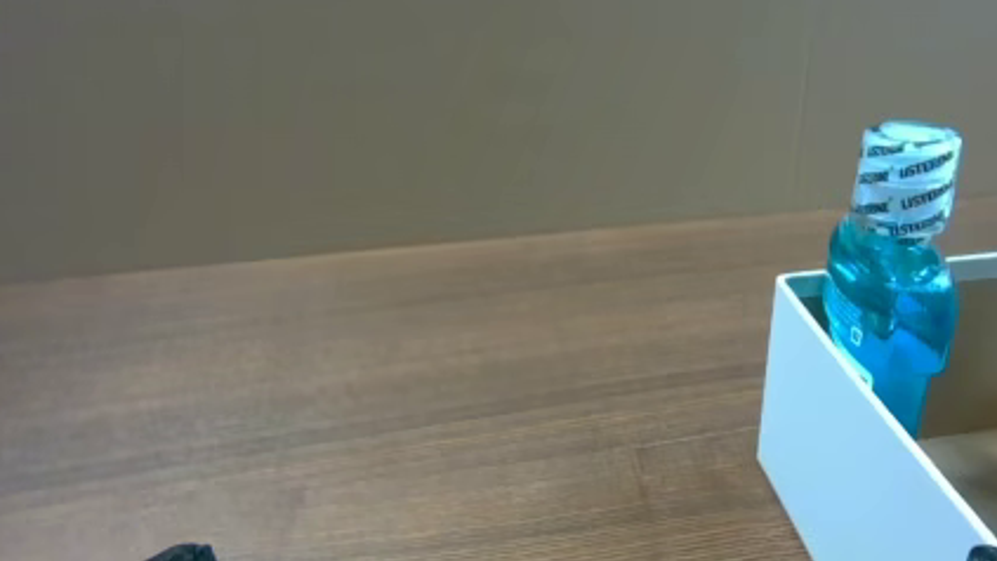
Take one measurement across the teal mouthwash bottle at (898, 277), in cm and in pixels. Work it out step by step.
Real size ~ 4.1 cm
Edges: (831, 275), (951, 279)
Size in the image = sqrt((951 - 831)**2 + (279 - 275)**2) = 120 px
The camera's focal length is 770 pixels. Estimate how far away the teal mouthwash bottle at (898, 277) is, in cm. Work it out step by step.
Depth = focal length * real size / size in the image = 770 * 4.1 / 120 = 26.3 cm
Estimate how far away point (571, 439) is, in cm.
39.3
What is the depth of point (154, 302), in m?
0.54
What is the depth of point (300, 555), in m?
0.33
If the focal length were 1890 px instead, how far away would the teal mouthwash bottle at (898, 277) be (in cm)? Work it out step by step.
Depth = focal length * real size / size in the image = 1890 * 4.1 / 120 = 64.6 cm
